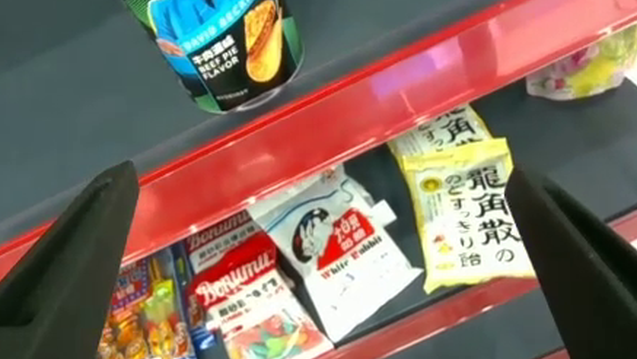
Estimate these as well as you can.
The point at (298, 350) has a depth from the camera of 57.6 cm.
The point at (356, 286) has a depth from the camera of 58.8 cm.
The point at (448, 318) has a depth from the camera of 58.8 cm.
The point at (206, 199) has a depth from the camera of 24.3 cm.
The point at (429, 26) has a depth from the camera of 23.6 cm.
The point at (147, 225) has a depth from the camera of 24.3 cm.
